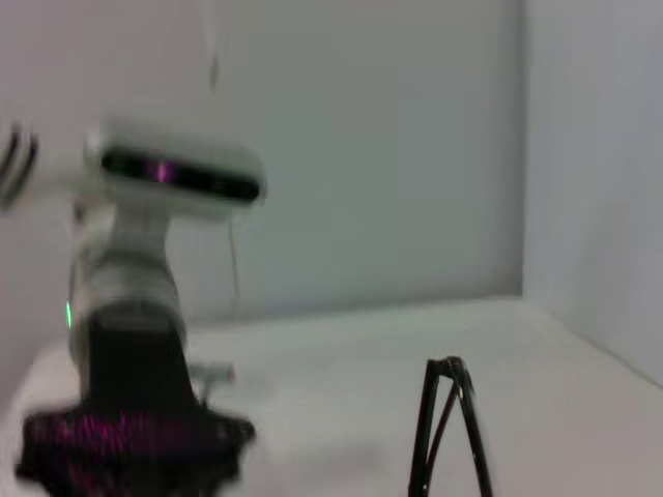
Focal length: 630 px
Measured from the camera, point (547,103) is 67.0 cm away.
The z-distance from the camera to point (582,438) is 51.0 cm.
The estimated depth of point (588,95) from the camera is 59.5 cm.
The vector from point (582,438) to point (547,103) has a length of 34.8 cm.
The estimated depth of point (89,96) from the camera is 60.6 cm.
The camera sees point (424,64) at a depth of 68.9 cm.
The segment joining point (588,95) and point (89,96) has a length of 47.4 cm.
